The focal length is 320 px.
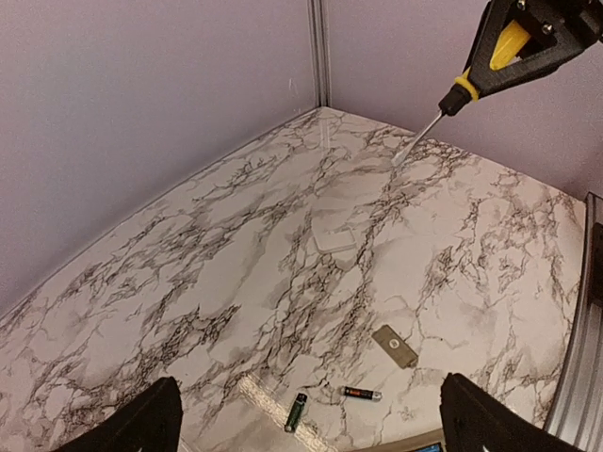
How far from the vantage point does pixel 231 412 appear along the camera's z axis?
29.1cm

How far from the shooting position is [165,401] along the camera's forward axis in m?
0.083

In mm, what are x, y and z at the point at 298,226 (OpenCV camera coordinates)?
(-14, -10, 489)

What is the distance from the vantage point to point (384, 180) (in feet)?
1.833

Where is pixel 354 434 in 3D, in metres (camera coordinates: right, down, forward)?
(0.046, 0.197, 0.267)

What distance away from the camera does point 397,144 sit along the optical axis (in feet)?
2.141

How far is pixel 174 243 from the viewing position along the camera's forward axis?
1.589ft

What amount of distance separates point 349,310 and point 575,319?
1.046 ft

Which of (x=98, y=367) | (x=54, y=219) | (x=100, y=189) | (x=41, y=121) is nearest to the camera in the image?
(x=98, y=367)

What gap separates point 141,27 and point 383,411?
669 mm

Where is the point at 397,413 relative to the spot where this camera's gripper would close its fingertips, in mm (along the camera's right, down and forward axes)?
(89, 129, 185)

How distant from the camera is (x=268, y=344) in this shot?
0.350m

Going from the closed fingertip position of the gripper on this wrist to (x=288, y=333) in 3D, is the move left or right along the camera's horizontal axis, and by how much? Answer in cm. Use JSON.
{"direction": "left", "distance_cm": 2.3}

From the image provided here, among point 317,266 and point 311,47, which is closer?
point 317,266

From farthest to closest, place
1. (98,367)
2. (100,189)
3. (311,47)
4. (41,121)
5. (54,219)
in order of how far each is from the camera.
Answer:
(311,47) → (100,189) → (54,219) → (41,121) → (98,367)

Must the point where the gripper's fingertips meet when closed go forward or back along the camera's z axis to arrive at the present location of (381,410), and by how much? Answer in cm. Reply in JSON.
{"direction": "forward", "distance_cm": 19.0}

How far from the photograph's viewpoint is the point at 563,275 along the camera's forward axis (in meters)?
0.367

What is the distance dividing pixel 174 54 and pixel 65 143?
10.15 inches

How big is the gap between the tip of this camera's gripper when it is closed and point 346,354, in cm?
25.7

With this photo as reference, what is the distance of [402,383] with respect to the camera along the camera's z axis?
0.300 m

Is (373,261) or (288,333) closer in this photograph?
(288,333)

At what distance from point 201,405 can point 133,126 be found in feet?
1.582

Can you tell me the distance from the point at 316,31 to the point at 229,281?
26.35 inches

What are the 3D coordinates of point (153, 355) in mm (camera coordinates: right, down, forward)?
(-191, 152, 343)

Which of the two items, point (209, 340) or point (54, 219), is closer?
point (209, 340)

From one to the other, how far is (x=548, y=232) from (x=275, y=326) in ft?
1.518

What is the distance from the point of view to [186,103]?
570mm
